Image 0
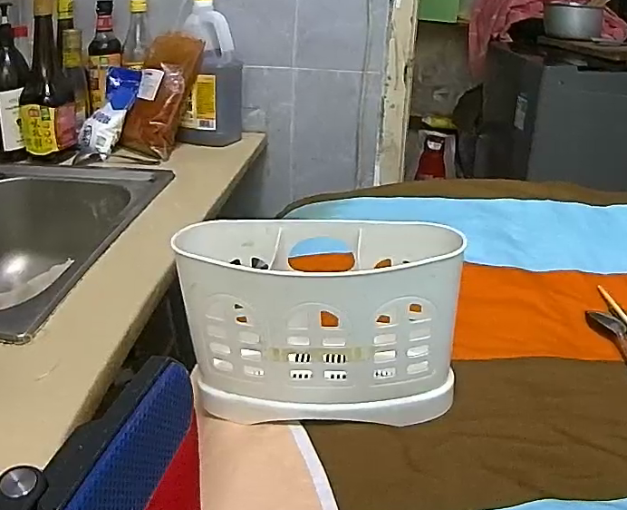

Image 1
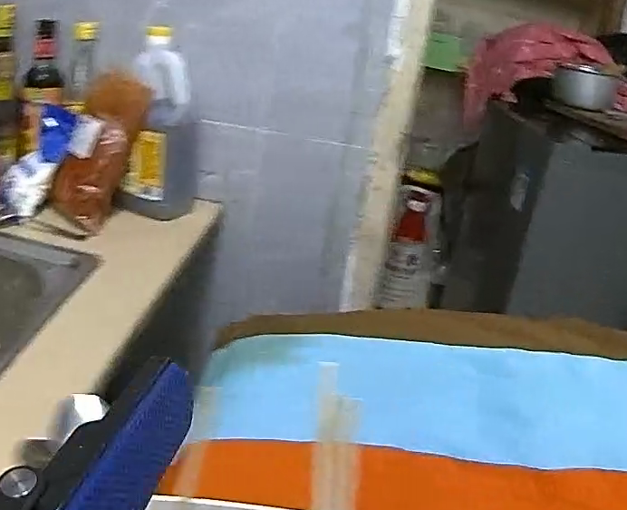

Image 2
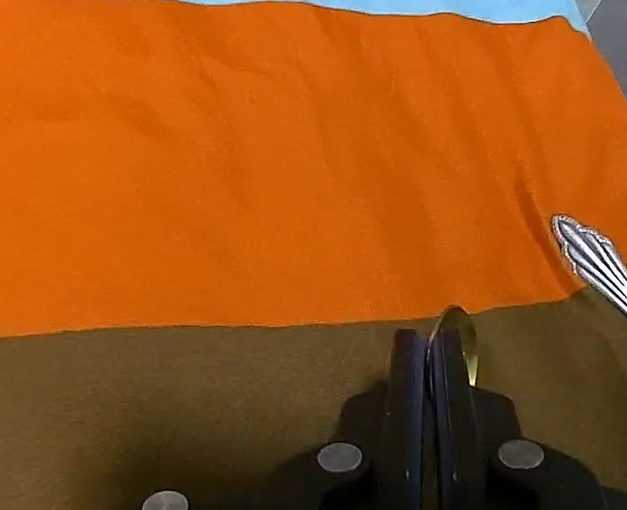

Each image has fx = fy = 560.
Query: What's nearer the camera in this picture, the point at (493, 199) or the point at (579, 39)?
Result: That would be the point at (493, 199).
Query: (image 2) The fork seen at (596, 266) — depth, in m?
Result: Roughly 0.190 meters.
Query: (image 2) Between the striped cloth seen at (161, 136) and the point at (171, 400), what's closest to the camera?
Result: The point at (171, 400) is the nearer one.
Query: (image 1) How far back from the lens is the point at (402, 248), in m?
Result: Roughly 1.796 meters from the viewpoint.
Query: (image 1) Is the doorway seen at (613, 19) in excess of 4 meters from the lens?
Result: no
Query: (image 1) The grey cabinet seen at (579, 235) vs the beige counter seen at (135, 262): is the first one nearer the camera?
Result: no
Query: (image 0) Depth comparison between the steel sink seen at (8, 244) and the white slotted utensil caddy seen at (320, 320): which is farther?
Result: The steel sink lies farther out.
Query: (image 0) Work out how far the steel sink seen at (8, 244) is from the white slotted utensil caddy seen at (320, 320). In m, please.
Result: Roughly 0.692 meters.
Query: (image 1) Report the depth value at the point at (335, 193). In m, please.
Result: 0.812 meters.
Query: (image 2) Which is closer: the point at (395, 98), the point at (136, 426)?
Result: Pretty sure it's the point at (136, 426).
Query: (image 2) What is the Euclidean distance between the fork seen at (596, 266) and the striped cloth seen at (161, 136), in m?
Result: Somewhere around 0.165 meters.
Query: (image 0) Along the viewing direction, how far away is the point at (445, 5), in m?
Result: I'd estimate 1.873 meters.
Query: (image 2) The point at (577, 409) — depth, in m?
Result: It's roughly 0.161 meters from the lens.
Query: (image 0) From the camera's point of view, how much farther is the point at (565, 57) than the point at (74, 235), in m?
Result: Roughly 0.494 meters farther from the camera.
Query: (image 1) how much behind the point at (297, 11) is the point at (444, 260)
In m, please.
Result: 1.122 meters behind.
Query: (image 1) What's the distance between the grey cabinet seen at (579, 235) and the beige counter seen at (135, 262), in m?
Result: Estimated: 0.961 meters.
